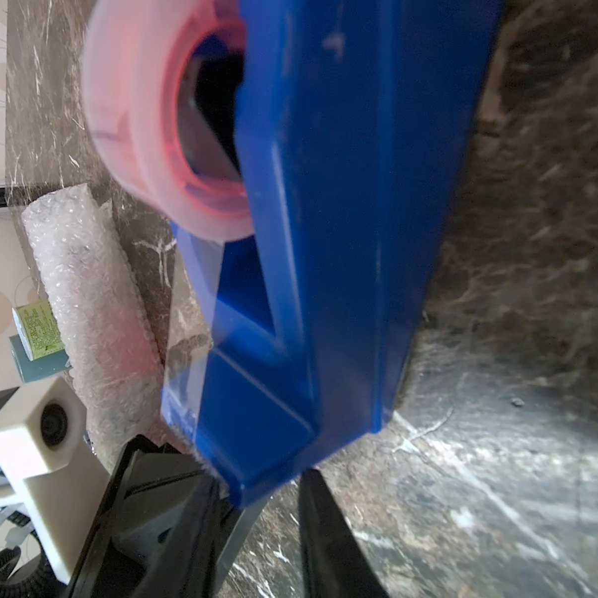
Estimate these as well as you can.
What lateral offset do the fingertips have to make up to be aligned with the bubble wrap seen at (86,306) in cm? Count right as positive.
-13.2

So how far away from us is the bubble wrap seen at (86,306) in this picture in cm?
25.1

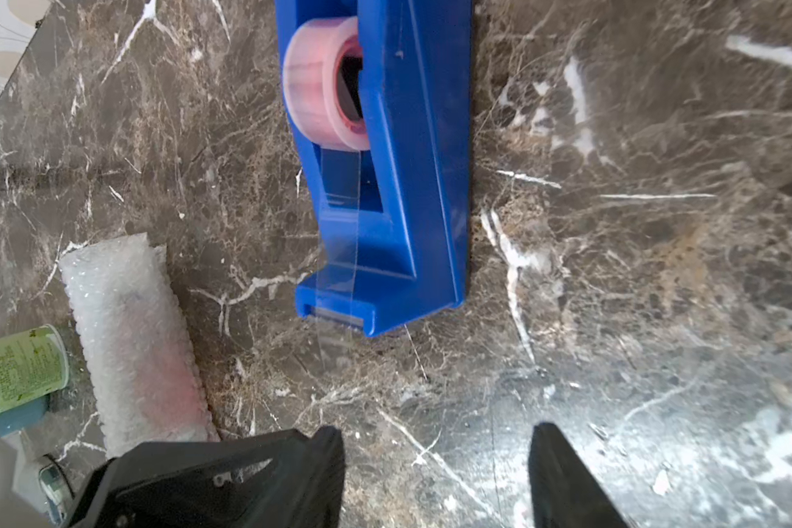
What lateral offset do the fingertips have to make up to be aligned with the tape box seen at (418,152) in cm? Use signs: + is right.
-0.8

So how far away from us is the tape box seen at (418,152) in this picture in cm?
16.0

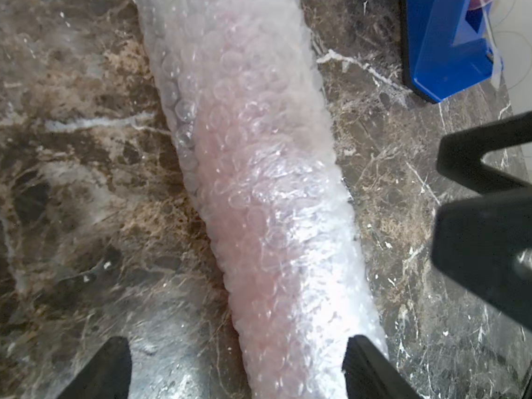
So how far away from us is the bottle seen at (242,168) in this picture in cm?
12.7

